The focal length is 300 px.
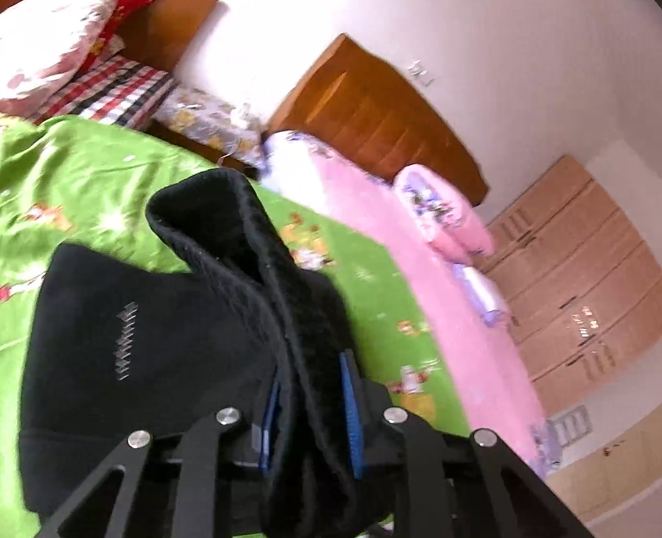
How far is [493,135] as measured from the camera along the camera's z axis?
1.953m

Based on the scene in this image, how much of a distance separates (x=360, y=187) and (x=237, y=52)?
37.76 inches

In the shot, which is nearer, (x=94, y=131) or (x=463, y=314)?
(x=94, y=131)

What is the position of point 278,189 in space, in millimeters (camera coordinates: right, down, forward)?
(-204, -318, 1139)

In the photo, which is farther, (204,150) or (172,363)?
(204,150)

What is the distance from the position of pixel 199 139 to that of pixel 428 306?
1094 millimetres

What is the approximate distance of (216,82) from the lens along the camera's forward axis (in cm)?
124.5

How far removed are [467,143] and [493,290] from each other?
111.8 cm

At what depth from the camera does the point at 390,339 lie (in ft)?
1.655

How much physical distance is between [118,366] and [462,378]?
36.10 inches

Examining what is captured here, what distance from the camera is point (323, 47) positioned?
4.142 ft

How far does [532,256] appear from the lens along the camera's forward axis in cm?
232.1

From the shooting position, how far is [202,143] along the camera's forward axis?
3.491 feet

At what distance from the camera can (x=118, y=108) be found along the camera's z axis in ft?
2.277

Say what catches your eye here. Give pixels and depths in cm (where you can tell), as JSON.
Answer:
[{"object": "green bedspread", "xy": [26, 201]}, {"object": "pink bed", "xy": [411, 240], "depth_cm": 138.1}, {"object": "black pants", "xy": [147, 356], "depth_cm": 19.8}]

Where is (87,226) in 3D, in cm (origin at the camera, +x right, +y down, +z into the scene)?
(-26.0, -5.1, 23.8)

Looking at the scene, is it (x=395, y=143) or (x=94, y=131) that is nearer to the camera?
(x=94, y=131)

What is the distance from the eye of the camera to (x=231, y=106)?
132.9cm
